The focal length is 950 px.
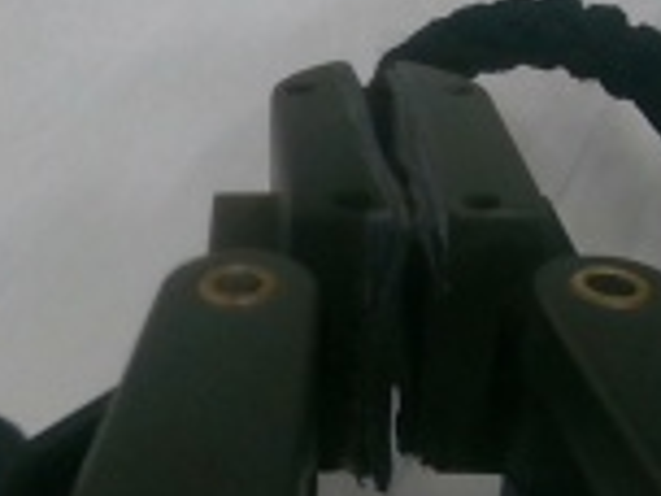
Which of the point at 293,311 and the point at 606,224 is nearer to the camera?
the point at 293,311

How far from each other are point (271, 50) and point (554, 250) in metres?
0.065

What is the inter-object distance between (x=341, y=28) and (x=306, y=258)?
0.062 m

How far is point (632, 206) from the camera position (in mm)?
140

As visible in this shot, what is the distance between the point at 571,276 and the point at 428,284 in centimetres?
1.3

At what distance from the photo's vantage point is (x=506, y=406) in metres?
0.089

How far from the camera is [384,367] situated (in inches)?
3.56

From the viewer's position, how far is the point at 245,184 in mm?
130

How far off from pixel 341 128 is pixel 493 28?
0.90 inches

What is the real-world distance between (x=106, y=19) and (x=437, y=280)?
7.3 cm

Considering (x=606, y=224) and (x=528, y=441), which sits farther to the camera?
(x=606, y=224)

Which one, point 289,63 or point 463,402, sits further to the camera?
point 289,63

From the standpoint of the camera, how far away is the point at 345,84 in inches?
4.51

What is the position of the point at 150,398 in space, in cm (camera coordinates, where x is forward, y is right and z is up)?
(6.7, -1.3, -1.1)

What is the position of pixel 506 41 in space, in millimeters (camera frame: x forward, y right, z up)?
(110, 20, 24)

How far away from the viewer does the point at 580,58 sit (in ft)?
0.357

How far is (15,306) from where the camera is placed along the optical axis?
4.69 inches

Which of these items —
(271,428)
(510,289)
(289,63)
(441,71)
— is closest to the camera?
(271,428)

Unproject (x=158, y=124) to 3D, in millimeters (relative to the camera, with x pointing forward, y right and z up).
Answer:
(130, -24, 17)

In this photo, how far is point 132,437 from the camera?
0.210ft

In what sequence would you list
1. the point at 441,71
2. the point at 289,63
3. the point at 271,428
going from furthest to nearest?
the point at 289,63
the point at 441,71
the point at 271,428

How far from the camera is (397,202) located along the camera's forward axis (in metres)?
0.092
